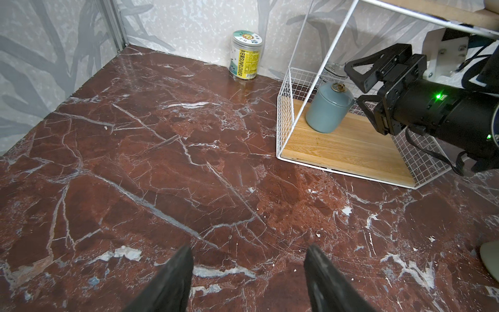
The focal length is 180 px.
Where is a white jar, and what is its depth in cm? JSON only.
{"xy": [247, 47], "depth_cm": 42.9}
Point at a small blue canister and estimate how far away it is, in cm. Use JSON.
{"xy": [333, 101], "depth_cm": 34.5}
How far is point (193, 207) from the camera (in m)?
0.263
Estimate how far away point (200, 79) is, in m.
0.452
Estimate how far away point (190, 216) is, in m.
0.254
